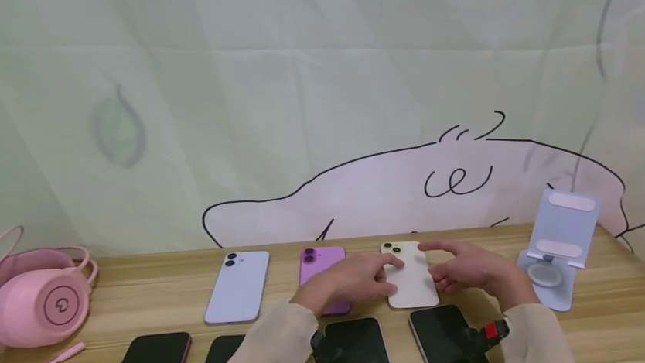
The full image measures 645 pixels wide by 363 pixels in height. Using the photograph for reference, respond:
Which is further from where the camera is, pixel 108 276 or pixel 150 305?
pixel 108 276

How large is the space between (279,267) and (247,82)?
298mm

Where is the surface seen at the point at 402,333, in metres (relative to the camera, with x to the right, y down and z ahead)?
(0.099, 0.211, 0.451)

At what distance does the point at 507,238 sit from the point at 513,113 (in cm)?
23.2

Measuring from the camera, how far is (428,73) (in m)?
0.51

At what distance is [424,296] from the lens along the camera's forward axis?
1.653 ft

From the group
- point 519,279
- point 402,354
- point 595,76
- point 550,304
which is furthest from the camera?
point 595,76

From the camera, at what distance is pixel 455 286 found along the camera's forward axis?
51.4 centimetres

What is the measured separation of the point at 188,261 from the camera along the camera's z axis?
0.60 m

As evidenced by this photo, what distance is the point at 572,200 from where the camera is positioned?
469 mm

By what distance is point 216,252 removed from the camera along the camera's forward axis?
0.62 meters

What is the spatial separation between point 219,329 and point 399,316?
9.03 inches

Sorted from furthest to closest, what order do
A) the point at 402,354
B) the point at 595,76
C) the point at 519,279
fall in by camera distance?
the point at 595,76, the point at 402,354, the point at 519,279

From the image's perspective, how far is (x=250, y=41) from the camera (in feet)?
1.55

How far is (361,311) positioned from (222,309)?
18.5cm

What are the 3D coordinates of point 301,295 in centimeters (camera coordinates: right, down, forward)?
(-2.3, 14.3, 42.1)

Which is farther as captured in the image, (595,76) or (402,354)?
(595,76)

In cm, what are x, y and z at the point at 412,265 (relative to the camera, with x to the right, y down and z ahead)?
(13.8, 14.2, 55.8)

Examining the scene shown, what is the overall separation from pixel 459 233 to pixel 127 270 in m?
0.54

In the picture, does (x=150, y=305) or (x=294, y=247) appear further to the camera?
(x=294, y=247)

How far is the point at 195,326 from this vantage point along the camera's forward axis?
0.49 m

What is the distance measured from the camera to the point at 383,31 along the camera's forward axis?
473mm

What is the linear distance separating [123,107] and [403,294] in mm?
450
